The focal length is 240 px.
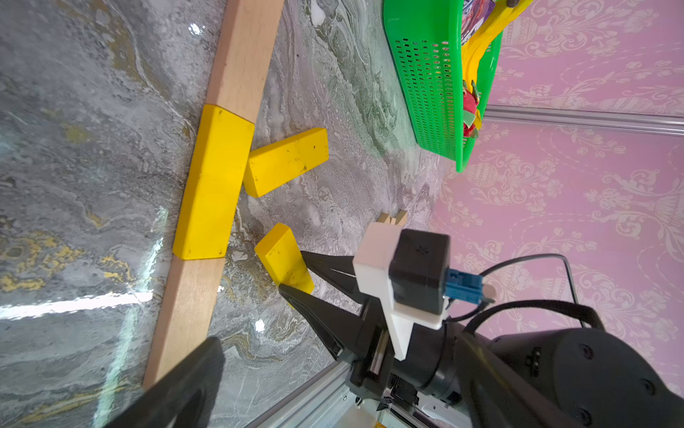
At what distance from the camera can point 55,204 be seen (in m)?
0.109

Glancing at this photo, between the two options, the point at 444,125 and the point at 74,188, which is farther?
the point at 444,125

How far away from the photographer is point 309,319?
208 millimetres

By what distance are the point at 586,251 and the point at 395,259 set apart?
2.939ft

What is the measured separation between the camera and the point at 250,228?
204 millimetres

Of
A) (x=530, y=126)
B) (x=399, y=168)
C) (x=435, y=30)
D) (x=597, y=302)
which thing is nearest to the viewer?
(x=435, y=30)

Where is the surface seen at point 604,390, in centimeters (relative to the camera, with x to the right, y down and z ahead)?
(12.6, 8.0, 11.3)

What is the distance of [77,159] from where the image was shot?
111 millimetres

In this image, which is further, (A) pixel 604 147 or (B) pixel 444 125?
(A) pixel 604 147

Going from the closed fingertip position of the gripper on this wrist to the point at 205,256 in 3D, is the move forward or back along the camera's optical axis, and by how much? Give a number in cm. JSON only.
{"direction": "forward", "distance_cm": 6.4}

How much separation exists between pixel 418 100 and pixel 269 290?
1.068 ft

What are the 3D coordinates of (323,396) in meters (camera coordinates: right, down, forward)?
(-0.028, 0.302, 0.415)

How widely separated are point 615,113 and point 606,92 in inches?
3.21

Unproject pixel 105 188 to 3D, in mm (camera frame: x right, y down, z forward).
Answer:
(-119, -10, 122)

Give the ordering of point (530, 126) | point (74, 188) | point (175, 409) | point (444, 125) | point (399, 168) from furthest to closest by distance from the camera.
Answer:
point (530, 126) > point (399, 168) > point (444, 125) > point (74, 188) > point (175, 409)

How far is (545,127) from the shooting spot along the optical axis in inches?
29.80

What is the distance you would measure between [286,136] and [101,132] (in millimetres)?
121

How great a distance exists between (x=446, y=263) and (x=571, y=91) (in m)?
0.843

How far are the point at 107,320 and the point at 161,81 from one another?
0.129 meters

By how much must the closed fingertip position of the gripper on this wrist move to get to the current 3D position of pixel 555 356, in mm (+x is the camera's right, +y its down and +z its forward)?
(107, 17, 24)

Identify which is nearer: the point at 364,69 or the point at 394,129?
the point at 364,69

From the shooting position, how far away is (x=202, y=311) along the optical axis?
169 mm

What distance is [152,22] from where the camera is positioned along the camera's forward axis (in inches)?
4.77

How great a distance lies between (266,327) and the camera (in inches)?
9.87

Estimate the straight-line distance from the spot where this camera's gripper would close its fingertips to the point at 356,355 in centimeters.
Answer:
8.4

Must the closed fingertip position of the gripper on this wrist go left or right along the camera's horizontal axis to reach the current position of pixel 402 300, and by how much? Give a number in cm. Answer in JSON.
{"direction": "right", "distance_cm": 3.4}

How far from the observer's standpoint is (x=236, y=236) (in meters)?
0.194
